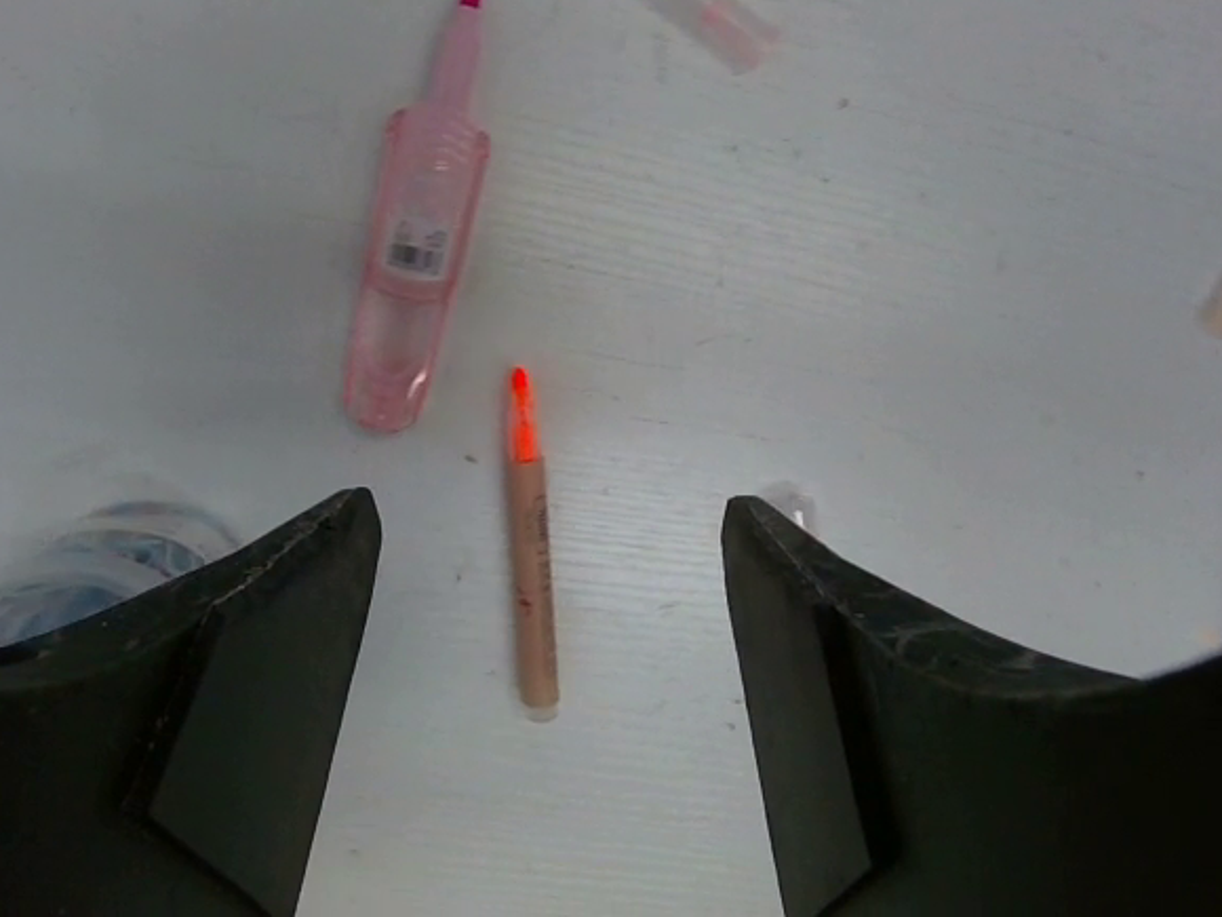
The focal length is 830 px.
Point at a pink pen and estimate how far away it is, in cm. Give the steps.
Pixel: (430, 178)
Opposite edges: (376, 200), (471, 216)
Size in pixels = sqrt((471 - 376)^2 + (216 - 200)^2) = 96 px
Actual size: about 2.5 cm
Depth = focal length * actual size / size in pixels = 830 * 2.5 / 96 = 21.6 cm
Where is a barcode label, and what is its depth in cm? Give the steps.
Pixel: (416, 251)
Opposite edges: (393, 240), (445, 257)
Size in pixels = sqrt((445 - 393)^2 + (257 - 240)^2) = 55 px
Actual size: about 1.4 cm
Depth = focal length * actual size / size in pixels = 830 * 1.4 / 55 = 21.1 cm
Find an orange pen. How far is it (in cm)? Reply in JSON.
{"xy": [529, 511], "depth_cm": 23.7}
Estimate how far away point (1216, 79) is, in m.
0.247
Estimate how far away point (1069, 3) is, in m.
0.237
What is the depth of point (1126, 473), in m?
0.268
